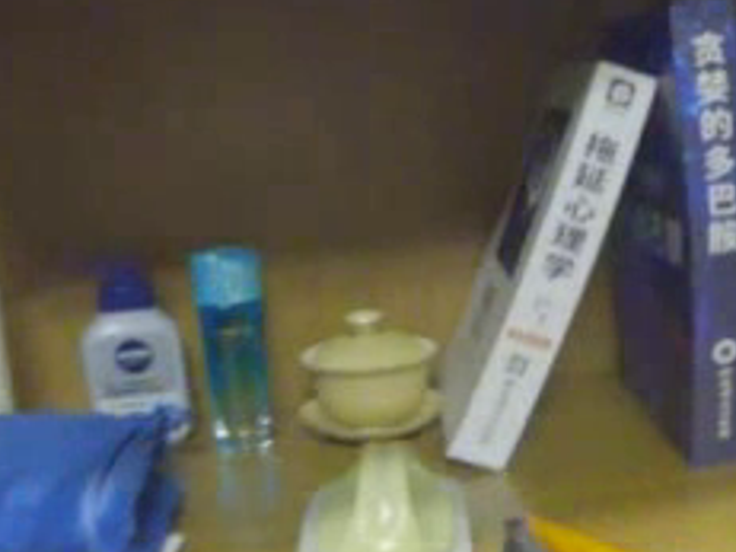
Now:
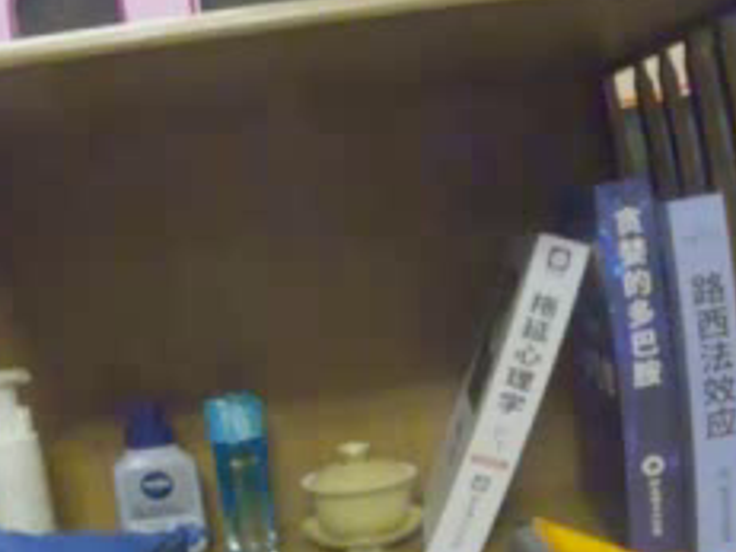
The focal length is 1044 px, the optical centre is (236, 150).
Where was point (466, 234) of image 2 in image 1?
[498, 76]
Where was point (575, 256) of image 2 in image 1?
[639, 91]
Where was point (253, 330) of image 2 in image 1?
[249, 178]
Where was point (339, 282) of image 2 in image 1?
[350, 125]
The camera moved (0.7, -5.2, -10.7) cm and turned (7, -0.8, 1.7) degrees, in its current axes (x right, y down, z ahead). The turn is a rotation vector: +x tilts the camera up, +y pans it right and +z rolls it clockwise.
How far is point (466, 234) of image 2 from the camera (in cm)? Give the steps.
In image 1: (498, 76)
Lens distortion: too large to triangulate
Depth ≈ 78.6 cm
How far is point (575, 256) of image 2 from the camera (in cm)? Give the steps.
In image 1: (639, 91)
Lens distortion: too large to triangulate
Depth ≈ 61.3 cm
